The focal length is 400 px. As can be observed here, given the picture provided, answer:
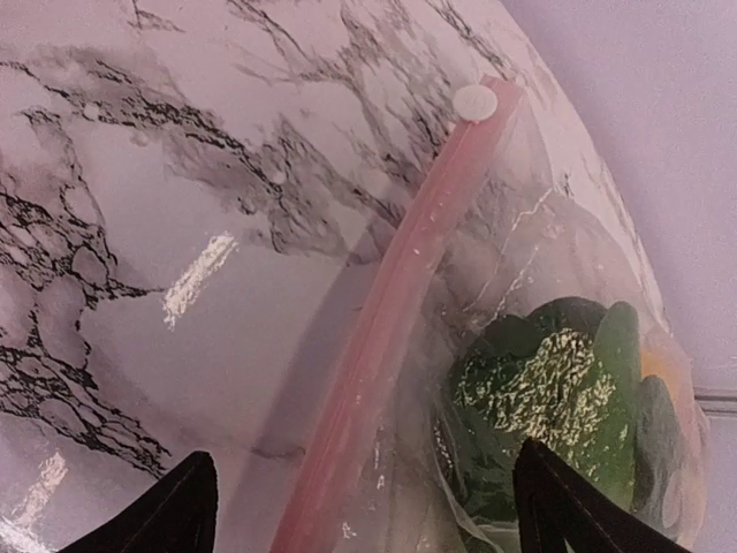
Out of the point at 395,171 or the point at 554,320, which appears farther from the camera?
the point at 395,171

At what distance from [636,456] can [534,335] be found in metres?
0.069

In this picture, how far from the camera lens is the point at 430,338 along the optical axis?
154 millimetres

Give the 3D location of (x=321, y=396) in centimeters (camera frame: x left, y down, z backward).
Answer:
(1.3, 4.2, -12.9)

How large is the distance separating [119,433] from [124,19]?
0.443ft

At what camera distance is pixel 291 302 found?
127mm

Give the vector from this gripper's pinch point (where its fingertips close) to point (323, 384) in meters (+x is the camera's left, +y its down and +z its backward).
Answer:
(0.013, -0.014, -0.037)

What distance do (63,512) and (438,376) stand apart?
14.3 cm

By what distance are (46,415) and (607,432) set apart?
7.03 inches

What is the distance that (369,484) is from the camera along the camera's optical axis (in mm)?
134

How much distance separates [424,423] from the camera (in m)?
0.147

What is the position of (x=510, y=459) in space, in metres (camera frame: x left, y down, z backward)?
(-0.049, 0.060, -0.113)

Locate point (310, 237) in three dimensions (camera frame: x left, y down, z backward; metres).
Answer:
(0.016, -0.012, -0.132)

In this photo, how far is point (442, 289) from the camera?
0.161 meters

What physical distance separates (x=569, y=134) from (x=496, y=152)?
0.533 ft

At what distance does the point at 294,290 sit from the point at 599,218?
23.7 centimetres

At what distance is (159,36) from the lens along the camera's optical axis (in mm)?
108

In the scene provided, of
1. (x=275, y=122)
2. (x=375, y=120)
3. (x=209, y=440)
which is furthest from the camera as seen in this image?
(x=375, y=120)

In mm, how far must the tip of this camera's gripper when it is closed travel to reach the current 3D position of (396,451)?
51

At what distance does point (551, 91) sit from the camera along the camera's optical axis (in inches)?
9.27

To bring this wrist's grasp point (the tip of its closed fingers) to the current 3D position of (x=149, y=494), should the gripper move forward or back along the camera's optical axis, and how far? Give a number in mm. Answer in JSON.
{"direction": "back", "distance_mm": 27}

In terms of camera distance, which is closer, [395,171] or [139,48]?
[139,48]

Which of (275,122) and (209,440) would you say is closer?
(209,440)

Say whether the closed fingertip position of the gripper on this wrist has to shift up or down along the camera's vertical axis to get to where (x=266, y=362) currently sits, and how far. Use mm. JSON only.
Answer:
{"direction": "up", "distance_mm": 24}

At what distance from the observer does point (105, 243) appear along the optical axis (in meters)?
0.098

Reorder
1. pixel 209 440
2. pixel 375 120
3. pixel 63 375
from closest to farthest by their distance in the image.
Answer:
pixel 63 375, pixel 209 440, pixel 375 120

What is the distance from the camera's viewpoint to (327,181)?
13.8cm
